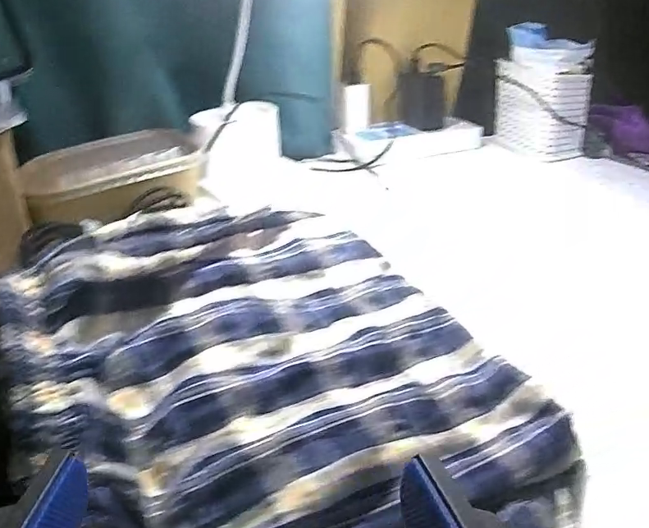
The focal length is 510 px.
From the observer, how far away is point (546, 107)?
0.55 metres

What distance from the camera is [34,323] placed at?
0.527ft

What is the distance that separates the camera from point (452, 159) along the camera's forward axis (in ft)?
1.86

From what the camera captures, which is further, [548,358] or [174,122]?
[174,122]

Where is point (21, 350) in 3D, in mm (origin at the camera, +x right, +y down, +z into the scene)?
(-105, 28, 150)

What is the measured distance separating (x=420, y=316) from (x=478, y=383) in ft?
0.17

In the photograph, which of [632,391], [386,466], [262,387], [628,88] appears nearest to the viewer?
[386,466]

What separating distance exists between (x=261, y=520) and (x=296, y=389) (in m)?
0.06

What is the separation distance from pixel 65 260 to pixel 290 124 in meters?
0.37

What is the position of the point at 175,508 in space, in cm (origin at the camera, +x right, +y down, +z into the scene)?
(-5.2, 8.8, 16.0)

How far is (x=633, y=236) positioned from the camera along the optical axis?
0.43 metres

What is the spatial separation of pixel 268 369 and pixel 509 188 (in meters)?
0.39

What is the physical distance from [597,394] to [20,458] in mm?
290

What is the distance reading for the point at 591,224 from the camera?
44.1 centimetres

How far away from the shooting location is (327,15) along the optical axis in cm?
43.7

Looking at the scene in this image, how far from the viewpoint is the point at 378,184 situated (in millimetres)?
499

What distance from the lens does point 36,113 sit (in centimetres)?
41.1

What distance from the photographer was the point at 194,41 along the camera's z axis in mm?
434

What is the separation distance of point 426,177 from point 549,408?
0.34 m

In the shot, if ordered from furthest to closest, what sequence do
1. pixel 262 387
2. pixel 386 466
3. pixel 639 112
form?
pixel 639 112
pixel 262 387
pixel 386 466

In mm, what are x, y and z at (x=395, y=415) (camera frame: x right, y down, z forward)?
(29, 59, 194)

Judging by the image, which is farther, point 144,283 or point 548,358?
point 548,358

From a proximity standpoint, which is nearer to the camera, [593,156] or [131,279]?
[131,279]
